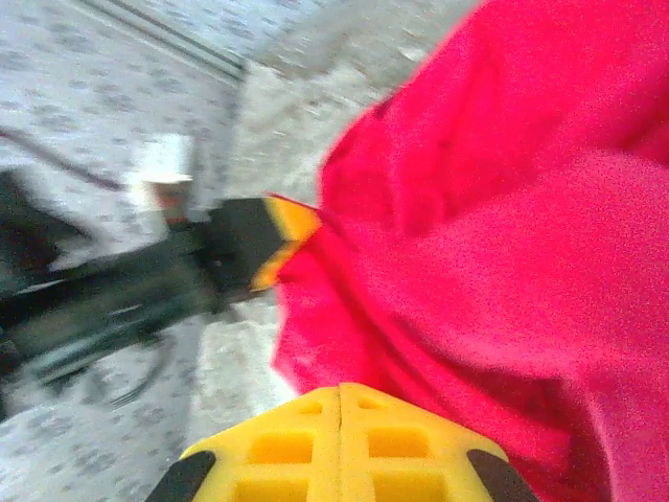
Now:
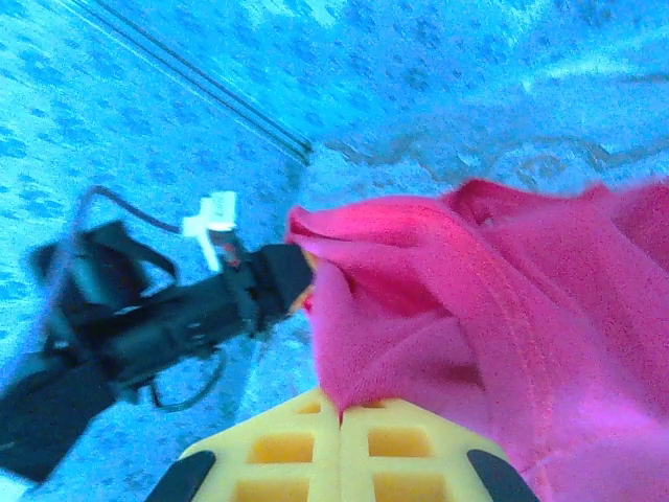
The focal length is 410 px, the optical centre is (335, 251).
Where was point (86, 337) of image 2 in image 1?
out of view
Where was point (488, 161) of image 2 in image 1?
[434, 49]
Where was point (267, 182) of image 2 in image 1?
[198, 116]
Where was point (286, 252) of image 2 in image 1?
moved
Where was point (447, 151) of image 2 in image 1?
[387, 45]
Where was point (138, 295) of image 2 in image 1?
moved
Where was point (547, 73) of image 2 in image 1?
out of view
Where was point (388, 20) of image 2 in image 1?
out of view
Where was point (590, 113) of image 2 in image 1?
out of view
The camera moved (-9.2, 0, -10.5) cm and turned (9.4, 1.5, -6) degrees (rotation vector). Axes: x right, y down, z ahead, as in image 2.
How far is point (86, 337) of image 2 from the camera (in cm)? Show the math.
Match in image 1: out of view, so can't triangulate
Estimated depth ≈ 29.0 cm
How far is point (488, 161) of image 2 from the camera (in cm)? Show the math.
Match in image 1: (434, 49)
Lens distortion: small
Without the rotation = (434, 49) rotated by (-9.4, -1.5, 6) degrees = (433, 138)
Shift in x = 433 - 488 = -55 px
Pixels from centre = 433 - 335 = 98 px
Depth = (focal length * move right - pixels from centre * move ahead) / shift = (410 * (-9.2) - 98 * (-10.5)) / (-55) = (-3772 - (-1029)) / (-55) = -2743 / (-55) = 49.9 cm
